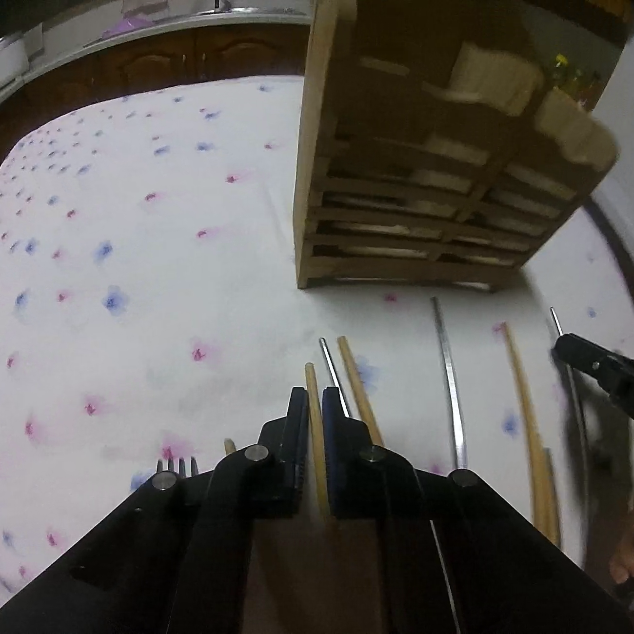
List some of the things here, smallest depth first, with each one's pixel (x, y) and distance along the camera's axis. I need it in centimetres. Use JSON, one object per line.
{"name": "wooden utensil holder", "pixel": [432, 148], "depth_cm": 8.5}
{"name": "metal chopstick", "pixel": [459, 448], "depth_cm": 12.9}

